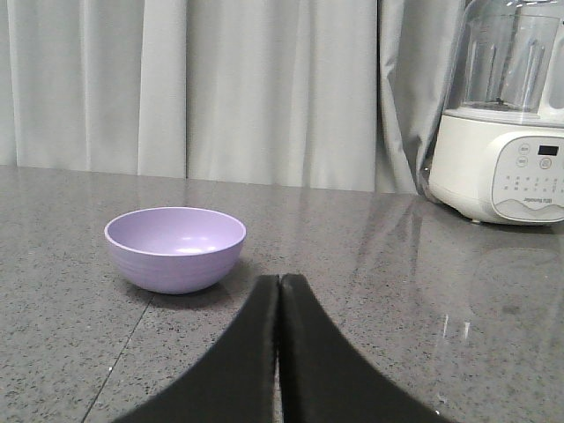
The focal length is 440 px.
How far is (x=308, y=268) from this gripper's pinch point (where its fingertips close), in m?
0.40

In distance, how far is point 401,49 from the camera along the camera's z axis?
0.85m

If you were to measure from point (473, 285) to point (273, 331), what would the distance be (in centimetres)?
47.4

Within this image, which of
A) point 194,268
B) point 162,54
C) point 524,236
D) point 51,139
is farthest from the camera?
point 51,139

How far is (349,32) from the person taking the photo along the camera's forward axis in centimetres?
81.9

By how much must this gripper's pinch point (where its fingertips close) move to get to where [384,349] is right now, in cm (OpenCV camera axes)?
(8.5, 9.6, 24.8)

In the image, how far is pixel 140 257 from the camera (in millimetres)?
375

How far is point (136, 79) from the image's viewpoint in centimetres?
84.5

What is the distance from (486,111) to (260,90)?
0.40 meters

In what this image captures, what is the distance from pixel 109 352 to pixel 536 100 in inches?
28.04

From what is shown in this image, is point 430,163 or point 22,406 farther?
point 430,163

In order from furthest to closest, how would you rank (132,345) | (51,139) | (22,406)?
(51,139), (132,345), (22,406)

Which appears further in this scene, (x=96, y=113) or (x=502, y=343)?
(x=96, y=113)

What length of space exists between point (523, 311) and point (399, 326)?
0.15m

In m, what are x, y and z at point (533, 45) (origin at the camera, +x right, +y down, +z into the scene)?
(0.397, -0.241, 0.704)

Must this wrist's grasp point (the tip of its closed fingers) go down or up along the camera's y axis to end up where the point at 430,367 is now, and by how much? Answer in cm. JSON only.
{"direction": "down", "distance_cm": 10.4}

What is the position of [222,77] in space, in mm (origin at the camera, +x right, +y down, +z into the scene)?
(-115, -233, 854)

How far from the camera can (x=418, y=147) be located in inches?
35.74

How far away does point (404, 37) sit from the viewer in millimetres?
847

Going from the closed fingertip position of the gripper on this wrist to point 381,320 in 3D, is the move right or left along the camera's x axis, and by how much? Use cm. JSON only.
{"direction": "right", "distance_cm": 9.2}

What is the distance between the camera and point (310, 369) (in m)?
0.07

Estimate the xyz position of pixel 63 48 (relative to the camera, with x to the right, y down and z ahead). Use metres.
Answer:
(-0.407, -0.277, 0.828)

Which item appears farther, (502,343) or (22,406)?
(502,343)

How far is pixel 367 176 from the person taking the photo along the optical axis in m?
0.89

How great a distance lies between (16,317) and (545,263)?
0.61 metres

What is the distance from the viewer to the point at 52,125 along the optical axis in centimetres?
85.8

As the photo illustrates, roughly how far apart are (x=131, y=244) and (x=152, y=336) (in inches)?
4.93
